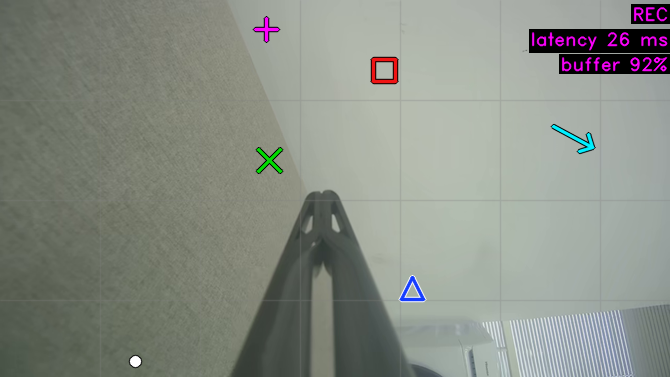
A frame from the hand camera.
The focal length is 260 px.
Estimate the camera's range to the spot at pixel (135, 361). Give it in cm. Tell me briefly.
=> About 14 cm.
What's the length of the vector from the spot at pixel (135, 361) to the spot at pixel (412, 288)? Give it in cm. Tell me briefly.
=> It comes to 97 cm.
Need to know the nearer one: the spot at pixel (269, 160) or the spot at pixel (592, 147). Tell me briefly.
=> That's the spot at pixel (269, 160).
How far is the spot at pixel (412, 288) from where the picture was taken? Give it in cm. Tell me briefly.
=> I'd estimate 97 cm.
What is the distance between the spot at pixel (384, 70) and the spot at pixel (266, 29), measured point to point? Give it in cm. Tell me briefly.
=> My estimate is 26 cm.
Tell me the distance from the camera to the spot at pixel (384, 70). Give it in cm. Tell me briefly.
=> 55 cm from the camera.
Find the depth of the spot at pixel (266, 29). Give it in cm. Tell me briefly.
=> 52 cm.
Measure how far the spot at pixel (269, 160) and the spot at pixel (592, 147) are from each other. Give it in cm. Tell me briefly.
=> The distance is about 76 cm.
